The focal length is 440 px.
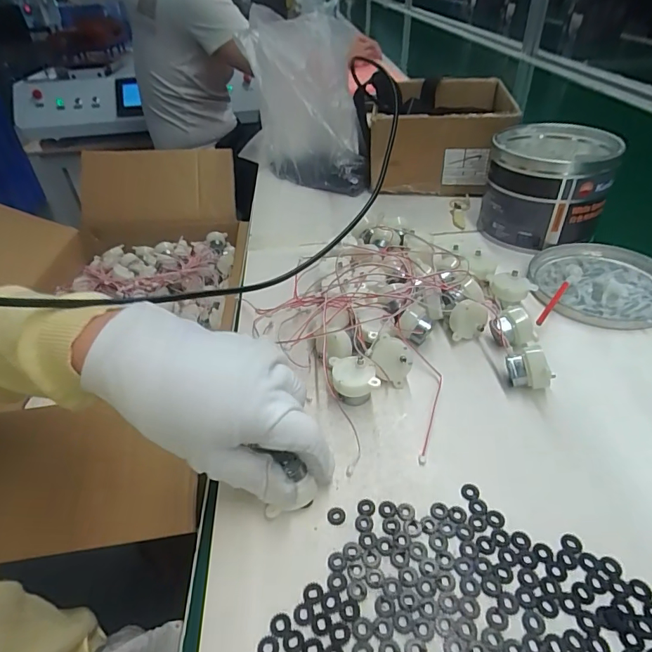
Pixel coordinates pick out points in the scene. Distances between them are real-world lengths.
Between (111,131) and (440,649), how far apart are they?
173.1cm

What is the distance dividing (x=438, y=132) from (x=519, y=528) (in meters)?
0.479

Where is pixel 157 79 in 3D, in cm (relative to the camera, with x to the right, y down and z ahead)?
(-41.2, -60.5, 108.0)

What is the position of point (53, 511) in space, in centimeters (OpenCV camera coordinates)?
(-23.2, 15.9, 37.7)

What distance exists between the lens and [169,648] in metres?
0.359

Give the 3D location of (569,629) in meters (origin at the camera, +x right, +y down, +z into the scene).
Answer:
(0.119, 0.149, 0.216)

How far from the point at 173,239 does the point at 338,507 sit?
2.048ft

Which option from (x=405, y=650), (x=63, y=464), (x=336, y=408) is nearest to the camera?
(x=405, y=650)

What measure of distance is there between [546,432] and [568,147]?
37.1 cm

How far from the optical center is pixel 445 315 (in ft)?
1.289

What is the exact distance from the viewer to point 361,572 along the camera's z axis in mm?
241

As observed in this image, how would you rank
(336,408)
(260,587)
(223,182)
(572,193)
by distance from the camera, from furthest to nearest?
(223,182)
(572,193)
(336,408)
(260,587)

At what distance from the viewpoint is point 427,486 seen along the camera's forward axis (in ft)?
0.916

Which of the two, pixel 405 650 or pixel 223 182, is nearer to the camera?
pixel 405 650

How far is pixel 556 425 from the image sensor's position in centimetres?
31.1

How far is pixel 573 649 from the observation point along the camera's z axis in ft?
0.690

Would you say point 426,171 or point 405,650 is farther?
point 426,171

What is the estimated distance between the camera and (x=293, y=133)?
66.7 centimetres

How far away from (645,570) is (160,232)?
75.6 cm

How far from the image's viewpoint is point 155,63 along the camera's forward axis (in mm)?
1051

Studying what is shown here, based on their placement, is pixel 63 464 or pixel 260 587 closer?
pixel 260 587

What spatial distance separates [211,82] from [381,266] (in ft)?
3.238

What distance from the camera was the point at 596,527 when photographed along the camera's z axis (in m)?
0.254
